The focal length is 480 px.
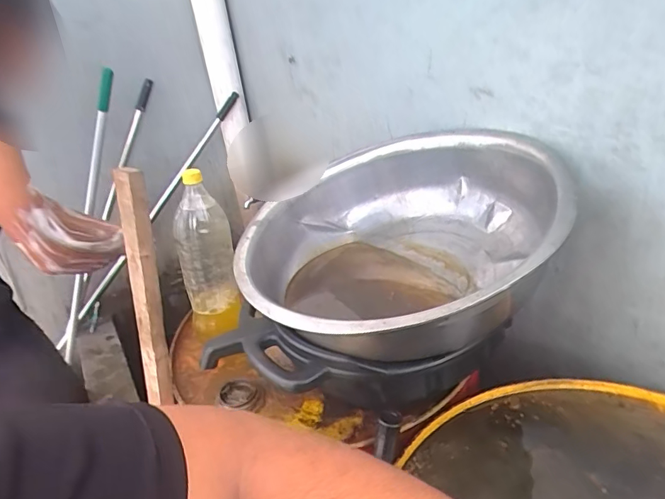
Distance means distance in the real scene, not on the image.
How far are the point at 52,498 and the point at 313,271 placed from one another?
0.733 metres

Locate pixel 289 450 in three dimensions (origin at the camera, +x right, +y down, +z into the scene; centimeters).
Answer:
(-2.4, 11.3, 26.7)

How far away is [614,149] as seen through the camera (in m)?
0.702

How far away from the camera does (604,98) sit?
69.9cm

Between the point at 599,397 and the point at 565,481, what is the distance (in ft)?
0.554

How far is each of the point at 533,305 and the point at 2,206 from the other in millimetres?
1048

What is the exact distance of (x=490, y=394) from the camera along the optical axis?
73.7cm

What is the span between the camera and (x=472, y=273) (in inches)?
32.13

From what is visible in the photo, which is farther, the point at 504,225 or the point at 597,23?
the point at 504,225

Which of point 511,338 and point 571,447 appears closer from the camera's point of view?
point 571,447

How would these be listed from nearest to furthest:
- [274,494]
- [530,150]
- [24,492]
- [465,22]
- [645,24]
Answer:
[24,492]
[274,494]
[645,24]
[530,150]
[465,22]

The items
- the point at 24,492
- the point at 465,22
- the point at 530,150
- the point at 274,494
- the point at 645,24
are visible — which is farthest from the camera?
the point at 465,22

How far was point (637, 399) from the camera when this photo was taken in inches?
28.03

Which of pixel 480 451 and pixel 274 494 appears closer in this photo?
pixel 274 494

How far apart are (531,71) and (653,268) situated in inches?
14.27

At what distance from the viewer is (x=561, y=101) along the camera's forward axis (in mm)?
757

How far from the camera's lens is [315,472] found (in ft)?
0.848

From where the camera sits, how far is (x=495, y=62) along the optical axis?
834 millimetres

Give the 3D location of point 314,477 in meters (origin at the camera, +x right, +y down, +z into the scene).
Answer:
(-0.010, 0.123, 0.257)

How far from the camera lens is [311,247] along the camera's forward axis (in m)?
0.912

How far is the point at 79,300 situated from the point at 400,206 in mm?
1346

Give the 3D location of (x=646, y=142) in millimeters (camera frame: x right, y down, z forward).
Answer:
(435, -149, 659)

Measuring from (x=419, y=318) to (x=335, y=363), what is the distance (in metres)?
0.167
